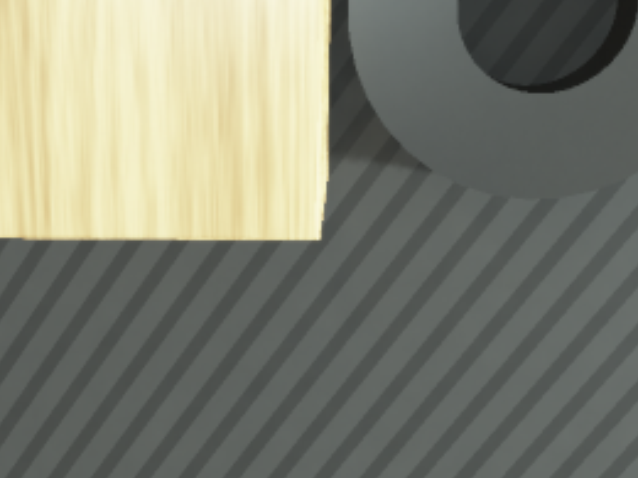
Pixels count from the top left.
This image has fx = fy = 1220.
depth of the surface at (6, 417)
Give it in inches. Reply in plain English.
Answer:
Approximately 10.7 in.
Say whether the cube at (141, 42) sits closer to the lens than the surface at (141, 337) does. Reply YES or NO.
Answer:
YES
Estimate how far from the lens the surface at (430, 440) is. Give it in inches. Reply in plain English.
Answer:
The surface at (430, 440) sits about 10.7 in away.
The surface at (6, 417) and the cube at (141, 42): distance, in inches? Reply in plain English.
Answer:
Approximately 4.5 in.
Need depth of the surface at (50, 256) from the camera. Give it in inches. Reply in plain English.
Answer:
I'd say 10.4 in.
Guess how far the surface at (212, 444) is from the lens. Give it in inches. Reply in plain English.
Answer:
10.7 in.
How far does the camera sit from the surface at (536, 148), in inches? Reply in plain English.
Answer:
Depth: 9.4 in.
